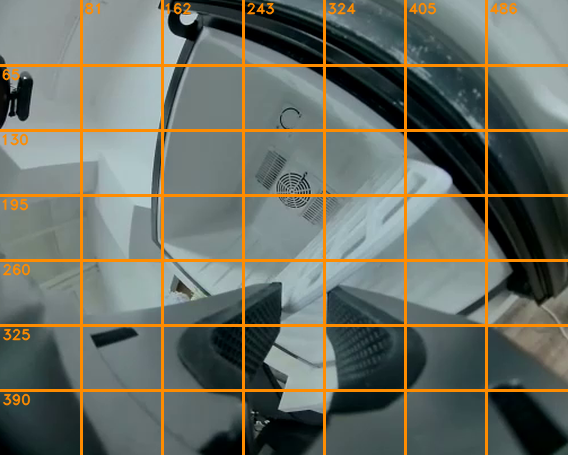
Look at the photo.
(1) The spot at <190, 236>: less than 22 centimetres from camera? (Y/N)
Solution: N
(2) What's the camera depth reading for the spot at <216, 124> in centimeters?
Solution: 21.5 centimetres
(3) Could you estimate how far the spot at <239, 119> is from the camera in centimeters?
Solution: 24.2 centimetres
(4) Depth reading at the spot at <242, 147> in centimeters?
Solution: 31.0 centimetres
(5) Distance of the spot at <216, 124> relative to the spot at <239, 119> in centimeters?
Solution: 4.7 centimetres
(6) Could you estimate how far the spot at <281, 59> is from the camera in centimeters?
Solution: 9.0 centimetres
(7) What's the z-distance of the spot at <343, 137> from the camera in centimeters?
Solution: 26.6 centimetres
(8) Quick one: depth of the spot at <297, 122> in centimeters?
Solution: 28.4 centimetres
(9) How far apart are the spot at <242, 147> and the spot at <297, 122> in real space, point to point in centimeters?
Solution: 11.9 centimetres
